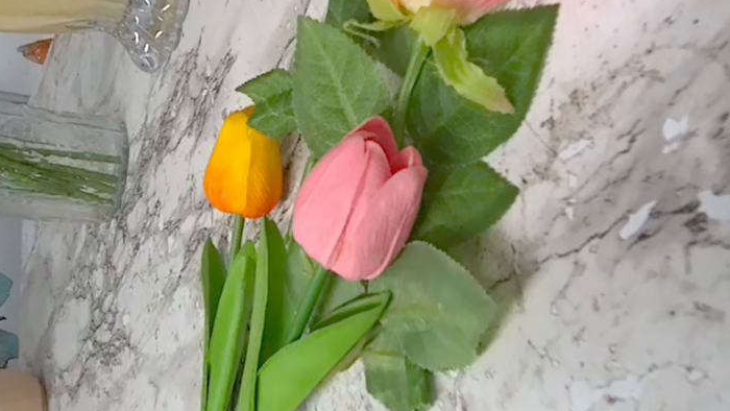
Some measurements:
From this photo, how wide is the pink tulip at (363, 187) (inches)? 1.7 inches
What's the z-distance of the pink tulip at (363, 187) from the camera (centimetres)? 20.8 centimetres
